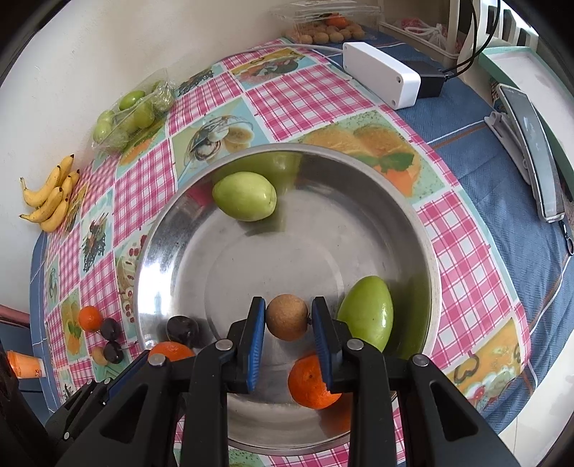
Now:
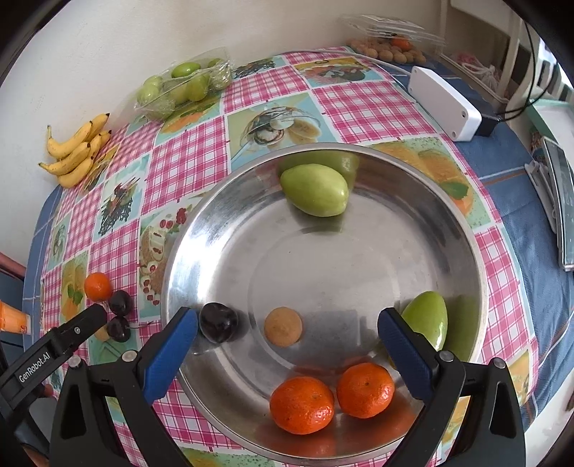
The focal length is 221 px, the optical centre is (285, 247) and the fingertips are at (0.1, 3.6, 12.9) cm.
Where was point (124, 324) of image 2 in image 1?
[116, 347]
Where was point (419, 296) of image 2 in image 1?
[358, 282]
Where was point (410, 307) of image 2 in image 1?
[349, 294]
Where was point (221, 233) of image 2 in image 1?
[174, 253]
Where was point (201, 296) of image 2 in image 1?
[166, 313]
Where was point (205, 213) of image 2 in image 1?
[155, 238]
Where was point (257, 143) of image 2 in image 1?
[198, 160]
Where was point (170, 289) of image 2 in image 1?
[138, 310]
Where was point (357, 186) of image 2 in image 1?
[292, 181]
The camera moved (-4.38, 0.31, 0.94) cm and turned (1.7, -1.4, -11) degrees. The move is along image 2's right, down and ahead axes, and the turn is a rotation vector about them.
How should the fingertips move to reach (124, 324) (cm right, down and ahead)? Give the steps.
In image 1: (116, 347)
Lens distortion: too large to triangulate
Depth by eye ≈ 16.6 cm
Right of the camera ≈ -16.1 cm
Down from the camera ≈ 7.7 cm
Offset = (right, down, depth) - fingertips = (-16.1, 7.7, 16.6) - (0.1, 3.6, 12.9) = (-16.2, 4.1, 3.7) cm
Is that point where the fingertips would close? no
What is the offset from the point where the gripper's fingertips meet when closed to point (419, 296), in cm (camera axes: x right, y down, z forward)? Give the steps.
In image 1: (358, 282)
Lens distortion: too large to triangulate
Depth by eye ≈ 12.1 cm
Right of the camera ≈ 8.6 cm
Down from the camera ≈ 3.2 cm
Offset = (right, down, depth) - fingertips = (8.6, 3.2, 12.1) - (0.1, 3.6, 12.9) = (8.5, -0.4, -0.8) cm
Is that point where the fingertips would close? no
